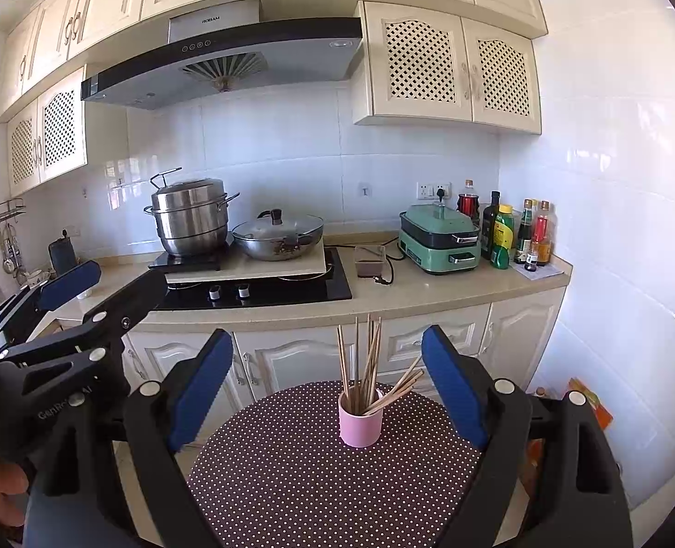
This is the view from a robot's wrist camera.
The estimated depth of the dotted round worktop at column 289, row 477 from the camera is 40 centimetres.
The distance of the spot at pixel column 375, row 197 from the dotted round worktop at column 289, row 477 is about 107 centimetres.
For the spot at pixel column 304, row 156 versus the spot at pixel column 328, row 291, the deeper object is the spot at pixel column 304, row 156.
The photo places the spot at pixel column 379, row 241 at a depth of 123 centimetres.
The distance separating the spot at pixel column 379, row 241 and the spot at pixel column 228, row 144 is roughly 77 centimetres.
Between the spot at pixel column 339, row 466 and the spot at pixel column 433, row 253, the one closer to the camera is the spot at pixel column 339, row 466.
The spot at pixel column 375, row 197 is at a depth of 118 centimetres.
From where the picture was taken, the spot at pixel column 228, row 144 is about 103 centimetres away.
